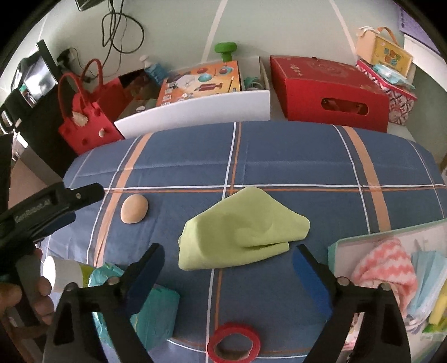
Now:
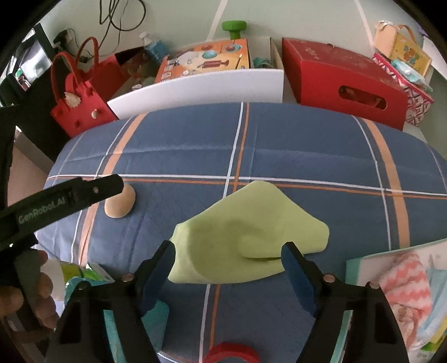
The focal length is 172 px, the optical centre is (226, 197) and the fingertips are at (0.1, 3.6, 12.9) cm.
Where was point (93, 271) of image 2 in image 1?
[111, 269]
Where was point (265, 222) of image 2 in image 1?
[256, 218]
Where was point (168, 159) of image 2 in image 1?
[174, 173]
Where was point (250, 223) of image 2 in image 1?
[244, 219]
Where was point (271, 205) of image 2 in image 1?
[261, 205]
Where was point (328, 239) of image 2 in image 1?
[309, 229]
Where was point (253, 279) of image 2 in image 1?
[249, 263]
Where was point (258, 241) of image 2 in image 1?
[251, 232]
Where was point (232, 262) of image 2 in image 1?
[231, 248]
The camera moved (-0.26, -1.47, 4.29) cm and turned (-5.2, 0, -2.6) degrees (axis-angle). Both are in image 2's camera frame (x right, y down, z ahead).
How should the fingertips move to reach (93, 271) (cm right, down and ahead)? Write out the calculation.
Match in image 1: (111, 269)
Lens distortion: too large to triangulate
Depth by eye ~ 14.5 cm
Right of the camera ~ -15.8 cm
Down from the camera ~ 8.9 cm
From the fingertips = (right, down, depth) - fingertips = (-15.8, 8.9, 14.5) - (0.1, 3.6, 12.9) = (-15.9, 5.3, 1.6) cm
Between the fingers? no
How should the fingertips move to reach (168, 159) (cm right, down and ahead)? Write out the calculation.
Match in image 1: (174, 173)
Lens distortion: small
Without the rotation = (174, 173) rotated by (5.2, 0, 2.6) degrees = (175, 154)
Shift in x = 175 - 168 = 7 px, too small to triangulate
Depth by eye ~ 21.9 cm
Right of the camera ~ -7.8 cm
Down from the camera ~ -5.1 cm
From the fingertips = (right, down, depth) - fingertips = (-7.8, -5.1, 21.9) - (0.1, 3.6, 12.9) = (-7.9, -8.7, 9.0) cm
Between the fingers? no
